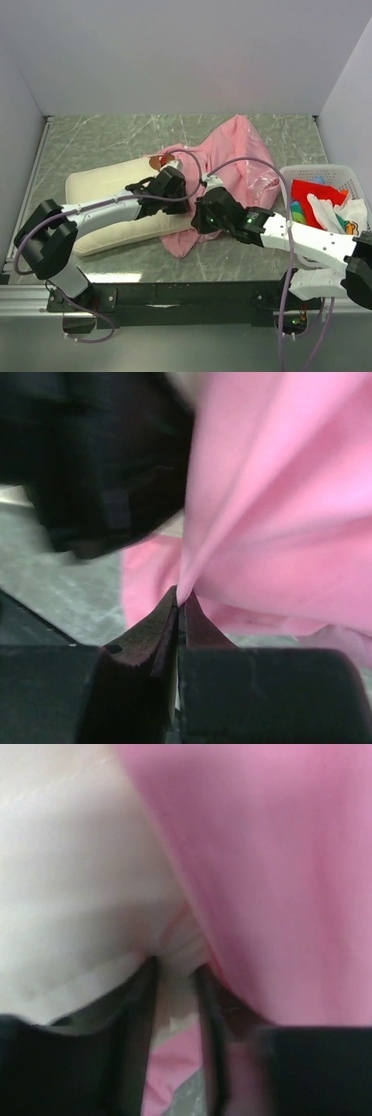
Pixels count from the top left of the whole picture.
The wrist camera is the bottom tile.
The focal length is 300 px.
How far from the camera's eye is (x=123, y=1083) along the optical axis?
8.1cm

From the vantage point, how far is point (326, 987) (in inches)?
7.66

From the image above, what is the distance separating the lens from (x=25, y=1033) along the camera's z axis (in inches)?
1.54

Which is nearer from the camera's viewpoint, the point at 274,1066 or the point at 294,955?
the point at 274,1066

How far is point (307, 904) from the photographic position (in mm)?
167

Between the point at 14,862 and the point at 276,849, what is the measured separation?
0.113m

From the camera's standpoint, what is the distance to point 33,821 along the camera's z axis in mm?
106

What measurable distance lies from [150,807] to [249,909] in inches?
2.60

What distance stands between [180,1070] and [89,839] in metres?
0.174

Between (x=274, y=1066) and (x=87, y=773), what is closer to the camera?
(x=274, y=1066)

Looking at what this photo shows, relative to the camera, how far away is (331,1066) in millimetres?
31

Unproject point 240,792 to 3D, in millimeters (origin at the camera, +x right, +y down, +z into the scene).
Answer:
(23, -59, 130)

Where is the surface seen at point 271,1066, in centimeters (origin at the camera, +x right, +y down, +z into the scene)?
(0.9, 1.4, 3.1)

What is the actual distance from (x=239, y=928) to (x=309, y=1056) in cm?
12.1

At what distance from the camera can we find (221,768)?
4.83 inches

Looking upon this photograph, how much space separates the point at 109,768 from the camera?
0.109m

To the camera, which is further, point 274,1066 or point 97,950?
point 97,950
